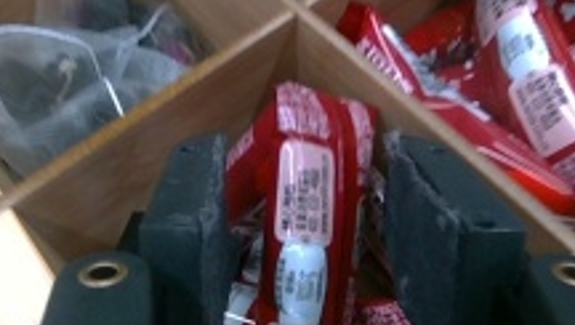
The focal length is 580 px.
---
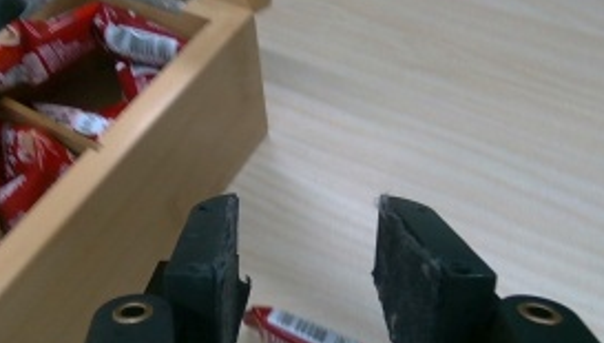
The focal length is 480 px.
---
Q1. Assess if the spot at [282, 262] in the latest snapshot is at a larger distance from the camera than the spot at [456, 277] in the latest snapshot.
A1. Yes

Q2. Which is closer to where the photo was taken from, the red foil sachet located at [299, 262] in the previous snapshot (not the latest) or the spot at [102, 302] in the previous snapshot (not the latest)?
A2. The spot at [102, 302] in the previous snapshot (not the latest)

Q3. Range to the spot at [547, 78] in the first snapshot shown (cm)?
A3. Approximately 11.3 cm

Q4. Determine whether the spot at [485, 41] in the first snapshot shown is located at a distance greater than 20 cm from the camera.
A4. No

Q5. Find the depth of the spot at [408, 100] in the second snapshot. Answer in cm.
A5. Approximately 26.0 cm

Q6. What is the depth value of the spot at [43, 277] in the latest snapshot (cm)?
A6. Approximately 13.7 cm

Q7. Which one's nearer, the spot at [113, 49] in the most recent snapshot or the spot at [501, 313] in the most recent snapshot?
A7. The spot at [501, 313] in the most recent snapshot

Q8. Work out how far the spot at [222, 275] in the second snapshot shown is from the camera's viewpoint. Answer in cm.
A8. Approximately 7.0 cm

